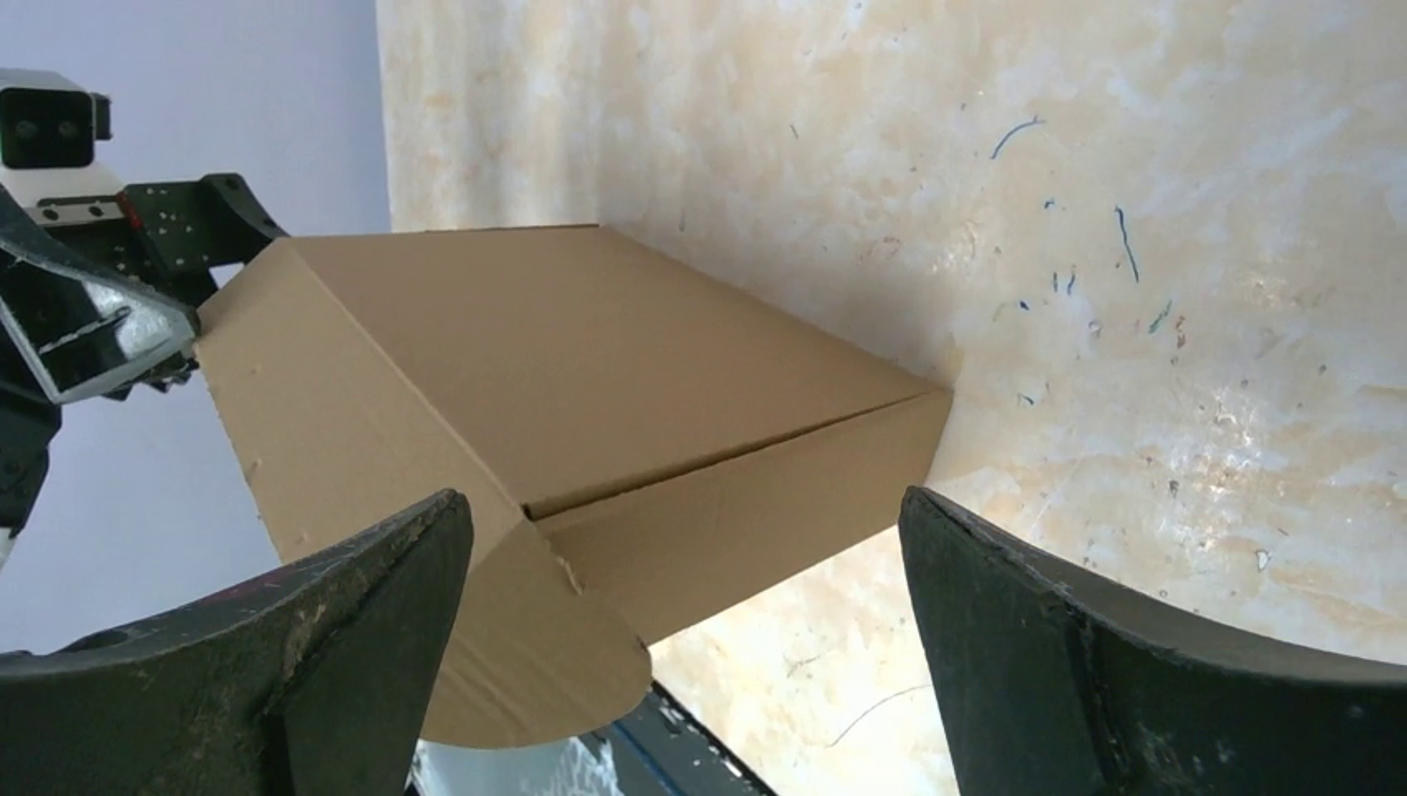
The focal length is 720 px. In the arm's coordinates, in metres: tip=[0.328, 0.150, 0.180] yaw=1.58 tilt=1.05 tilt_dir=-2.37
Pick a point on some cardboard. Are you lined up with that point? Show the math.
Cardboard: pixel (676, 443)
Going straight down, the gripper lands at: (1048, 406)
Gap right in the image ≈ -0.051 m
Gap up in the image ≈ -0.004 m
Image right, in the arm's axes = (cos(yaw), sin(yaw)) = (cos(1.58), sin(1.58)) = (-0.009, 1.000)
Image up, in the arm's axes = (-sin(yaw), cos(yaw)) = (-1.000, -0.009)
Move = gap right × image right + gap up × image up = -0.051 × (-0.009, 1.000) + (-0.004) × (-1.000, -0.009) = (0.004, -0.051) m
New position = tip + move = (0.328, 0.150) + (0.004, -0.051) = (0.332, 0.099) m
Length of the move = √(0.004² + (-0.051)²) = 0.051 m
Lined up (within 0.02 m)? 0.051 ≥ 0.02, so no
